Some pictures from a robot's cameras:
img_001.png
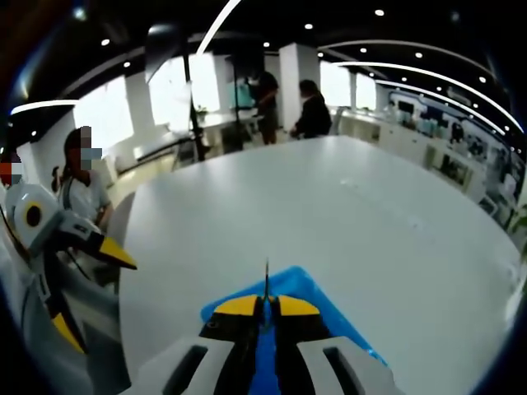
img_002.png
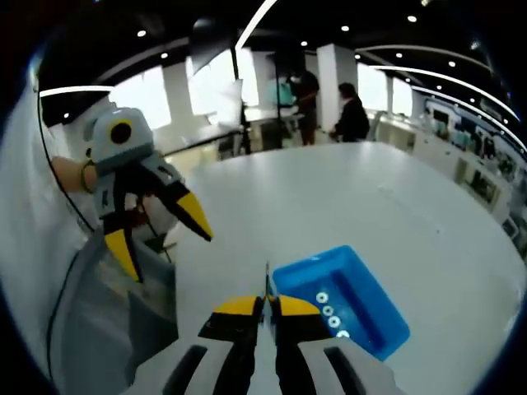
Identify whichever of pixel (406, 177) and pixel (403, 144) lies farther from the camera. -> pixel (403, 144)
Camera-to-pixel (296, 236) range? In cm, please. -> approx. 33.5 cm
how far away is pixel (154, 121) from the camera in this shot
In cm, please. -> approx. 310.7 cm
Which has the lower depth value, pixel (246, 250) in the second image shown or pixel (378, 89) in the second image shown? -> pixel (246, 250) in the second image shown
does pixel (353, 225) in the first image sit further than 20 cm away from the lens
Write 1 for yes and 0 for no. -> 1
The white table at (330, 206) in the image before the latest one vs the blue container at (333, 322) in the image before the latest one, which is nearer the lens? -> the blue container
